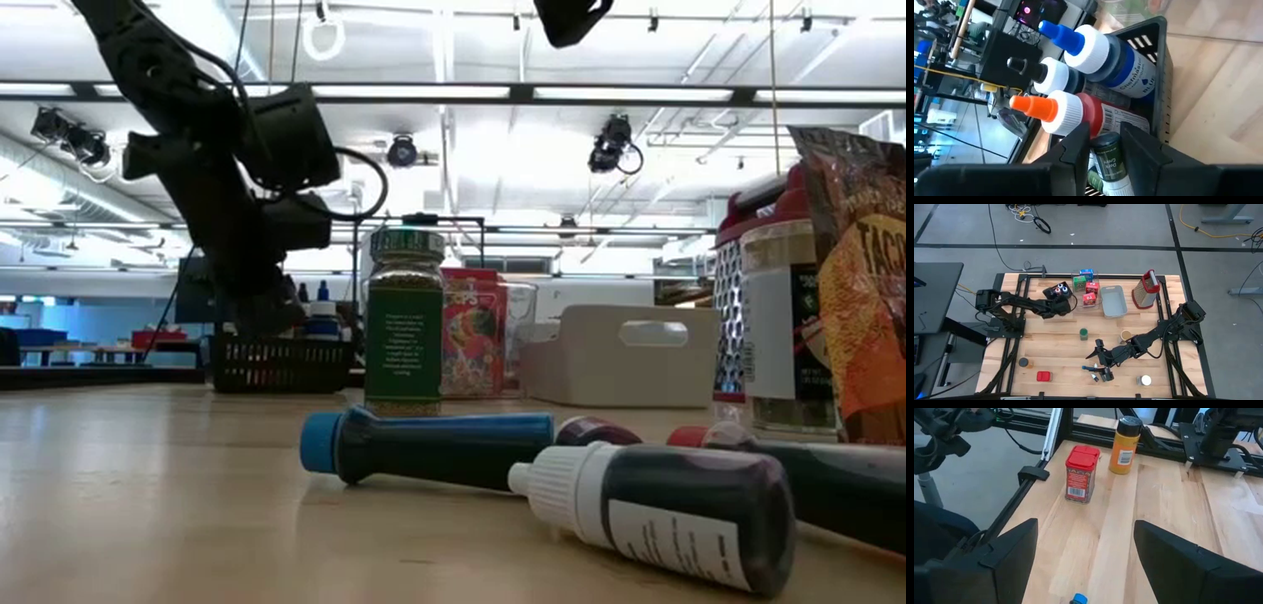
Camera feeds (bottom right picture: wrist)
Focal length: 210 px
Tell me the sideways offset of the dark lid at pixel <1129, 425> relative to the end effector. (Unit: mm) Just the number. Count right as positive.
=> 96
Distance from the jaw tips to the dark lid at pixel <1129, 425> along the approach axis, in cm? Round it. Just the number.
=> 30
